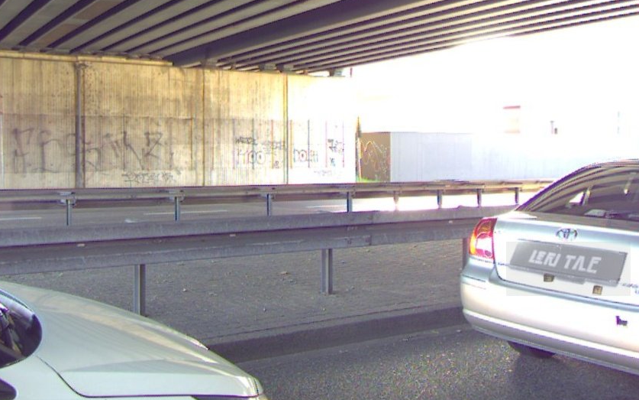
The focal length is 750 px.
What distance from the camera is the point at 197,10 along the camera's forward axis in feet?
67.2

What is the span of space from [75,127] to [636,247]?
24260mm

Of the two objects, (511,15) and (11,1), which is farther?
(511,15)

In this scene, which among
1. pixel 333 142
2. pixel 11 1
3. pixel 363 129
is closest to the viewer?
pixel 11 1

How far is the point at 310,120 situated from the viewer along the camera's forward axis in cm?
3376

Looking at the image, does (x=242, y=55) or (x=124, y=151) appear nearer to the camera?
(x=124, y=151)

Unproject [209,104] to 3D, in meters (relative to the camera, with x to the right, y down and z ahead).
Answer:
(-4.46, -3.71, 30.10)

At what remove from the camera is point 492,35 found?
27.5m

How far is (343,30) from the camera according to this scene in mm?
25703

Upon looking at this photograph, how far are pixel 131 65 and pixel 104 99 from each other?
1759mm

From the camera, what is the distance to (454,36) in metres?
27.5

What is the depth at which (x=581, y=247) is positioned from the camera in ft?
15.7

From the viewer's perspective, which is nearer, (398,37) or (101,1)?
(101,1)

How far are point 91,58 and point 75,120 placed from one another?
2.30 meters

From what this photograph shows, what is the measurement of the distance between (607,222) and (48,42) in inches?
1037

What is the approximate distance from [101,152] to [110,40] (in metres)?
4.02

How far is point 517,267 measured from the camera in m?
5.02

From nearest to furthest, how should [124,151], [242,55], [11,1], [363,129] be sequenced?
[11,1]
[124,151]
[242,55]
[363,129]

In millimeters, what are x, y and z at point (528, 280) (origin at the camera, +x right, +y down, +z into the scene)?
(1233, 458, 4978)

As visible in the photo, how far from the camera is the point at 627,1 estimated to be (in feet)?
72.7

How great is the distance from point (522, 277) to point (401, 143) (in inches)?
1336

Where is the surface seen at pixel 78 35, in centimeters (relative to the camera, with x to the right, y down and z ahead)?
(-811, -533, 2424)

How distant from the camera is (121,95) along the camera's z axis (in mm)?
27465
